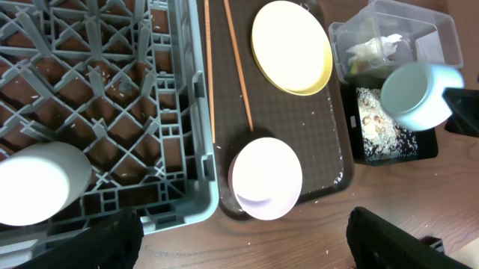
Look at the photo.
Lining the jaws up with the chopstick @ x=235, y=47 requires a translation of 10 mm left and 24 mm up.
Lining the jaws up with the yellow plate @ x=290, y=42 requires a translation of 94 mm right and 27 mm up.
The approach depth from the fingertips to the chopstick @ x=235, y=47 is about 365 mm.
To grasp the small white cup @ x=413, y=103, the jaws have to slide right.
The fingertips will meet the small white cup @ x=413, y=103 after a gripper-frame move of 271 mm right, 50 mm down and 292 mm forward.
